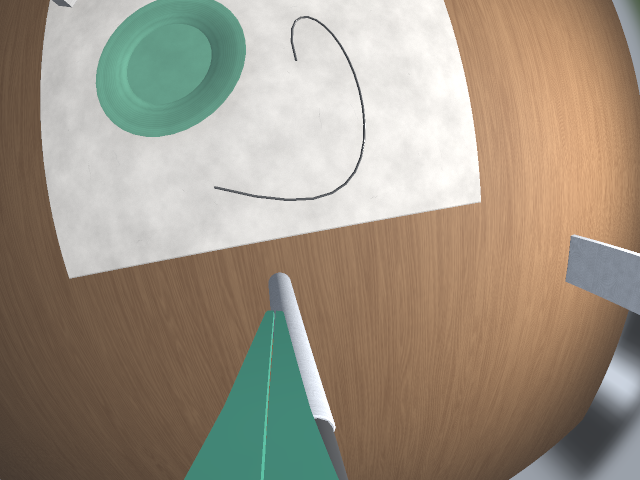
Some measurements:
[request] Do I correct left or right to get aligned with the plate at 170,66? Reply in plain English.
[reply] Horizontally, the plate is offset from the gripper to the left.
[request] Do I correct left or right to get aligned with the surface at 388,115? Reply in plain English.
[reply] Horizontally, the surface at 388,115 is offset from the gripper to the right.
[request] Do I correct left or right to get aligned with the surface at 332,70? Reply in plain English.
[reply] Horizontally, the surface at 332,70 is offset from the gripper to the right.
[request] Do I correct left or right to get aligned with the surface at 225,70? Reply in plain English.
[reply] Horizontally, the surface at 225,70 is offset from the gripper to the left.
